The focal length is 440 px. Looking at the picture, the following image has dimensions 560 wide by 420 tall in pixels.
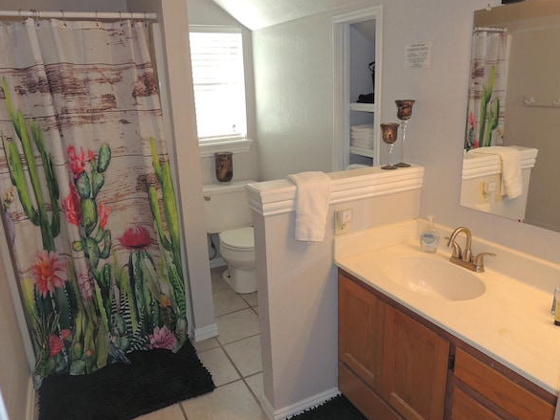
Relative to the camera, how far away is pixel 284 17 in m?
3.10

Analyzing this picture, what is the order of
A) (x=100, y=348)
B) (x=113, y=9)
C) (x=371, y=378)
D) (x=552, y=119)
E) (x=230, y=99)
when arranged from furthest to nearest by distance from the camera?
(x=230, y=99)
(x=113, y=9)
(x=100, y=348)
(x=371, y=378)
(x=552, y=119)

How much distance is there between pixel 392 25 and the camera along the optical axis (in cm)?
210

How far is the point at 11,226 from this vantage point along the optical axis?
222 cm

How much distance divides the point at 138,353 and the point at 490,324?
6.68ft

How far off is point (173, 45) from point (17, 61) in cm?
76

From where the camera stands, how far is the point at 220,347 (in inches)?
107

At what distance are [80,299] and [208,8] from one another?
236 cm

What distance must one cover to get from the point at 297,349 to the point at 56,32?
1.93m

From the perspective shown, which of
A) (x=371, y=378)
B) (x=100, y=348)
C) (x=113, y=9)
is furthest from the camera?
(x=113, y=9)

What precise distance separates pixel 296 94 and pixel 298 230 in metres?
1.68

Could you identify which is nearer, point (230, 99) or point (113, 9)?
point (113, 9)

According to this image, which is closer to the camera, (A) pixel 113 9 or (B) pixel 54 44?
(B) pixel 54 44

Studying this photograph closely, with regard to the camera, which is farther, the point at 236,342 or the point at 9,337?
the point at 236,342

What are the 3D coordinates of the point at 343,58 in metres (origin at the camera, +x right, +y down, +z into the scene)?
(0.39, -0.93, 2.69)

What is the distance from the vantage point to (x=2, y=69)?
82.2 inches

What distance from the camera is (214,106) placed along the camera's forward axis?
3676 millimetres

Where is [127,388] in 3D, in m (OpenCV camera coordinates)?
(-0.82, 0.97, 2.36)

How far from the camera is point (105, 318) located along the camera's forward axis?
8.24 feet

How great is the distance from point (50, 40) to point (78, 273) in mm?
1208

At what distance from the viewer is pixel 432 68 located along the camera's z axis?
76.7 inches

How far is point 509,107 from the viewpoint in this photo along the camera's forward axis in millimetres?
1680

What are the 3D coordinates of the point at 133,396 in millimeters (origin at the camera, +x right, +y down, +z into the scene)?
(-772, 985, 2305)
